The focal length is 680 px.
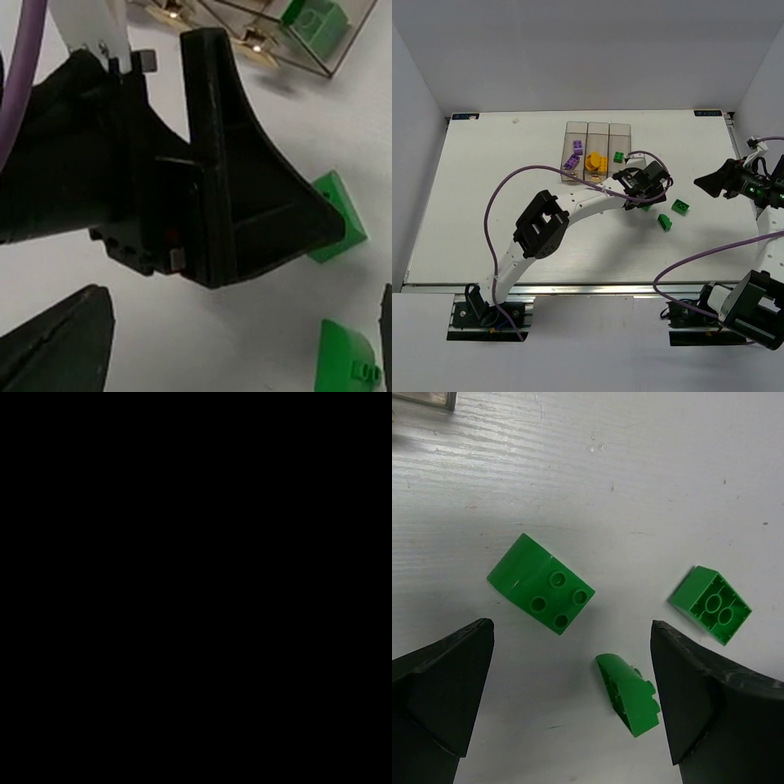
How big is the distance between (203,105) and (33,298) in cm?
30.3

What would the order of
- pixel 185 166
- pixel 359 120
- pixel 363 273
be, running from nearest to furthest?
pixel 185 166
pixel 363 273
pixel 359 120

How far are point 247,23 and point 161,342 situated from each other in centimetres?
20.5

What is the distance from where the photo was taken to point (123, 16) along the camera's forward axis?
264 millimetres

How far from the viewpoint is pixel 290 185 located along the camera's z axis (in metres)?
0.294

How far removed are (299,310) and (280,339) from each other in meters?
0.020

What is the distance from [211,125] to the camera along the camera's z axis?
25.9 cm

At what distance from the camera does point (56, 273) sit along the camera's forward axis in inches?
20.03

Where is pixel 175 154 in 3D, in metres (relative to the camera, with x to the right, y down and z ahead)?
(-0.008, -0.016, 0.275)

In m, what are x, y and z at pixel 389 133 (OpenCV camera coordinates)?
(0.113, -0.036, 0.386)

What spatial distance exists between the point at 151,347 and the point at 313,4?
23.3 cm

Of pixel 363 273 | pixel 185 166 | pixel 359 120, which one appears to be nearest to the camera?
pixel 185 166

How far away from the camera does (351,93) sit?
410mm

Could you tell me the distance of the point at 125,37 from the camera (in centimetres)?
26.7

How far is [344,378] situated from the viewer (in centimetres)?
32.2

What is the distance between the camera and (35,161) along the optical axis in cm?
26.4

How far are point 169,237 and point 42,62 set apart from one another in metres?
0.365

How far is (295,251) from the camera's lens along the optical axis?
0.299 meters

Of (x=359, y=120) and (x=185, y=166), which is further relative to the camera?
(x=359, y=120)

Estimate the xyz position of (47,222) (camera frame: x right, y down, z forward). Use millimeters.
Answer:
(-57, 10, 273)

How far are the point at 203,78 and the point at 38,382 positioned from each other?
0.170 metres

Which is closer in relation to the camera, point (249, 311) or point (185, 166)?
point (185, 166)
